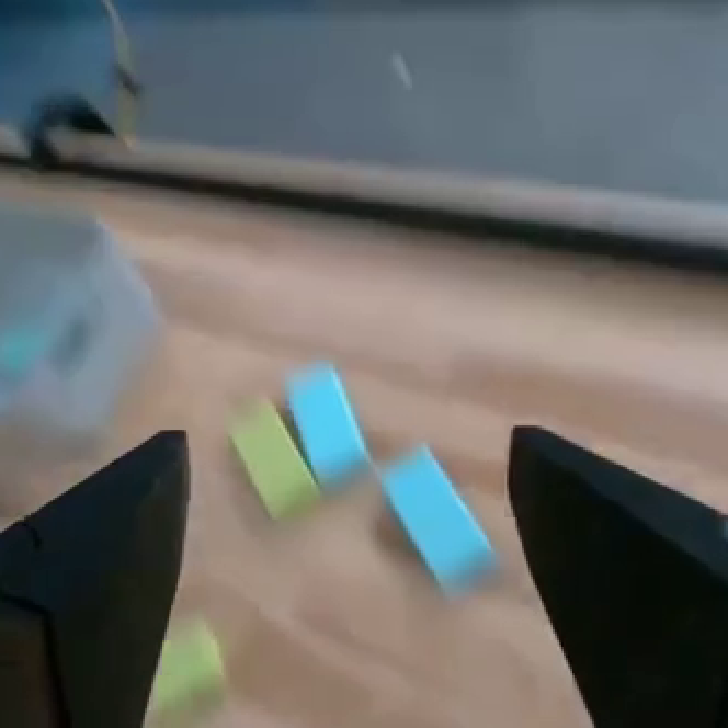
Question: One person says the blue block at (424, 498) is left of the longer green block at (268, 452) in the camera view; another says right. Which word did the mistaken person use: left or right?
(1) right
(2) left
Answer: 2

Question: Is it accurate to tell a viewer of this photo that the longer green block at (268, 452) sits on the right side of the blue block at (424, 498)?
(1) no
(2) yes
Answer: 1

